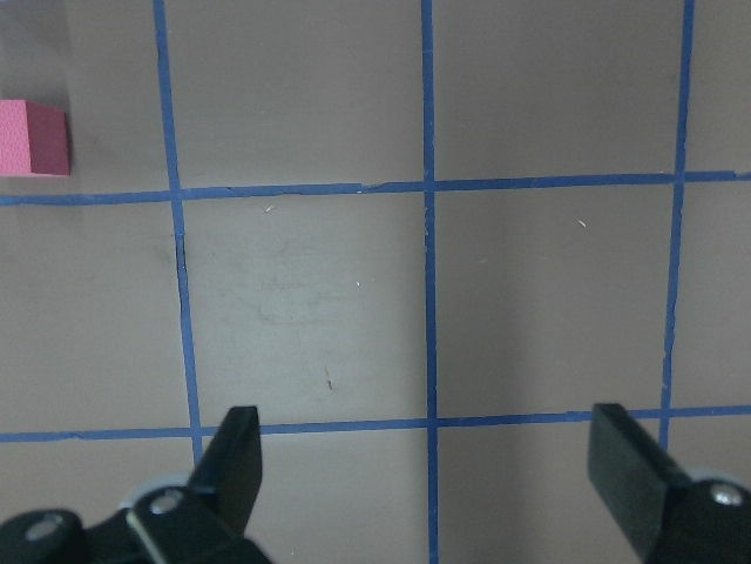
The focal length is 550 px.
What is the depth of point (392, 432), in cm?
56.6
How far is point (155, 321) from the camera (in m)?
0.541
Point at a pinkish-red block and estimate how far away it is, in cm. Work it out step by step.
Pixel: (34, 138)
Opposite edges: (35, 102), (35, 175)
Size in the image = 175 − 102 = 73 px
Physical size ≈ 6.1 cm
Depth = focal length × physical size / size in the image = 550 × 6.1 / 73 = 46.0 cm
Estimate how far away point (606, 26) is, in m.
0.502
